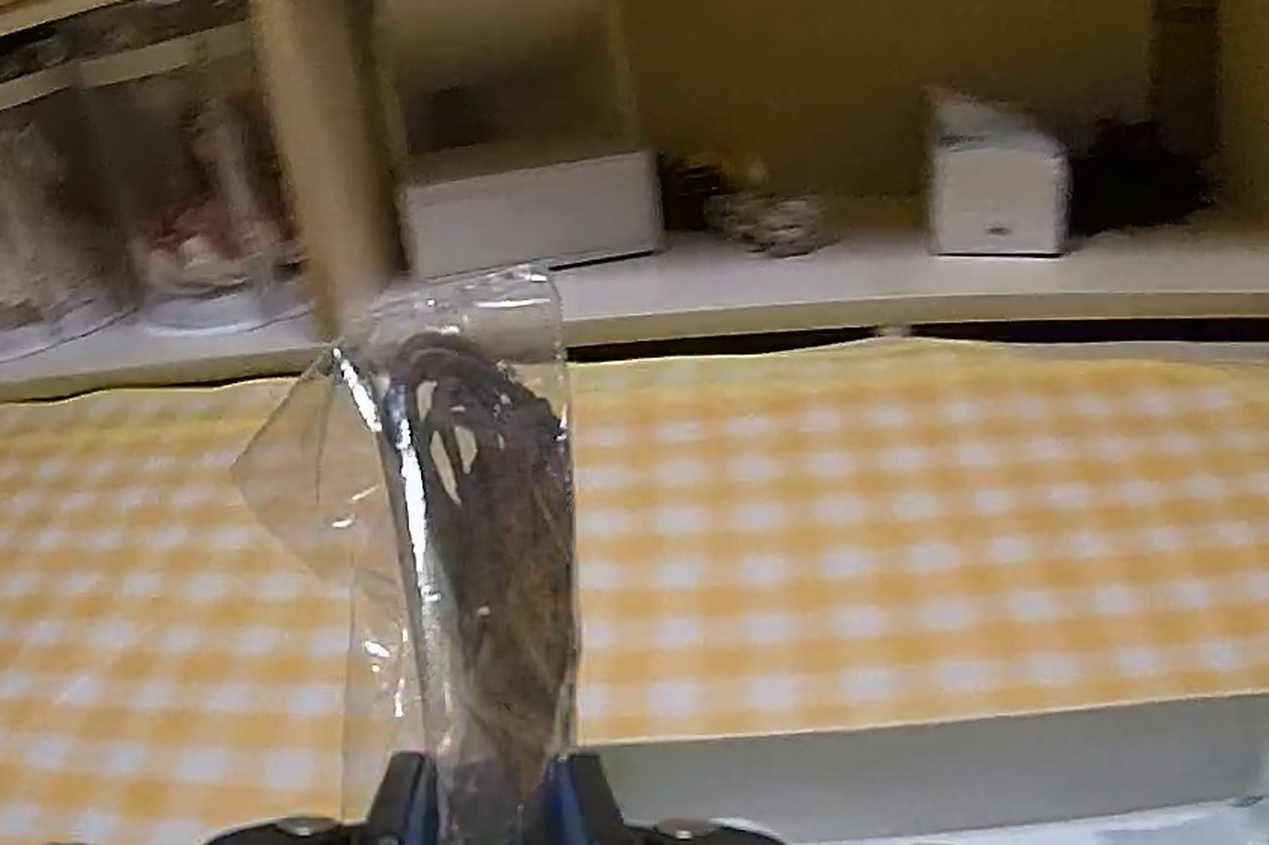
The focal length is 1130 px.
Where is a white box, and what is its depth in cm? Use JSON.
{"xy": [483, 205], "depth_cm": 74.4}
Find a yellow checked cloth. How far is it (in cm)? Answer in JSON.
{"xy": [73, 642], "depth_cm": 52.5}
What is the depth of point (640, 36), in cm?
80.3
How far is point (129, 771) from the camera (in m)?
0.449
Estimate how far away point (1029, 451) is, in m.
0.529
